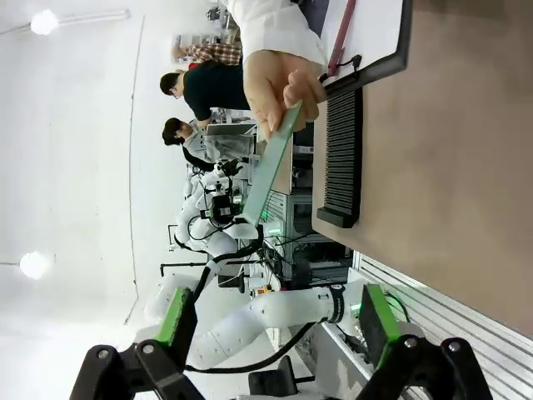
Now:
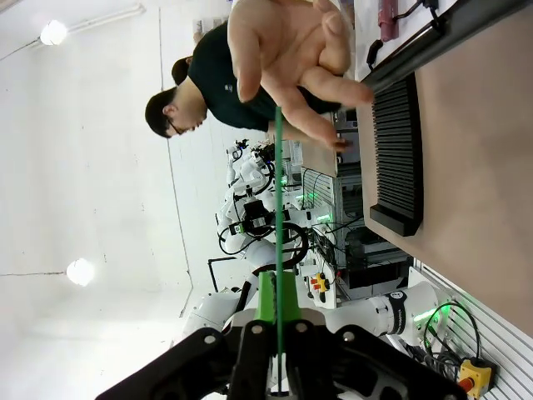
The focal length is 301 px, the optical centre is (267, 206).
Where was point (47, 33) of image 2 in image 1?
[38, 21]
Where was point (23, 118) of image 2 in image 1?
out of view
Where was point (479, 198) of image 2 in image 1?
[401, 193]
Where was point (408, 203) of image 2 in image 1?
[348, 203]
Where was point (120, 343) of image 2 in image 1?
[64, 344]
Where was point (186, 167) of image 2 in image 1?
[145, 177]
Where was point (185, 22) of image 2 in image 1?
[165, 34]
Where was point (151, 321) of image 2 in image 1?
[96, 325]
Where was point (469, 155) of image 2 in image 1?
[395, 162]
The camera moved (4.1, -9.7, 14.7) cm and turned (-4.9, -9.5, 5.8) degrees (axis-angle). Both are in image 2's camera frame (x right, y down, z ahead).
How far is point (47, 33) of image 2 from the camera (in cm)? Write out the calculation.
In image 1: (38, 21)
Lens distortion: too large to triangulate
Estimated depth ≈ 237.5 cm
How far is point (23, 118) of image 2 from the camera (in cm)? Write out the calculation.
In image 1: out of view, so can't triangulate
Estimated depth ≈ 417.7 cm
